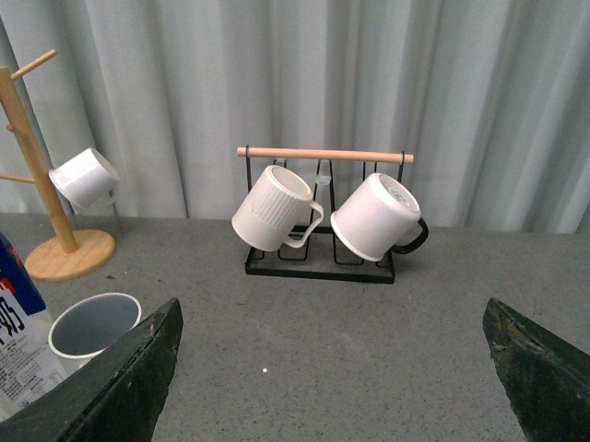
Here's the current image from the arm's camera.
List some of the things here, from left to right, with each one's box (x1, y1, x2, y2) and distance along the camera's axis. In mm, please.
wooden mug tree: [0, 50, 115, 281]; 588 mm
gray curtain: [0, 0, 590, 233]; 579 mm
white mug: [48, 293, 142, 376]; 375 mm
white mug: [49, 148, 120, 210]; 525 mm
white mug: [231, 165, 324, 251]; 488 mm
black mug rack: [243, 146, 429, 284]; 597 mm
white mug: [331, 173, 429, 262]; 467 mm

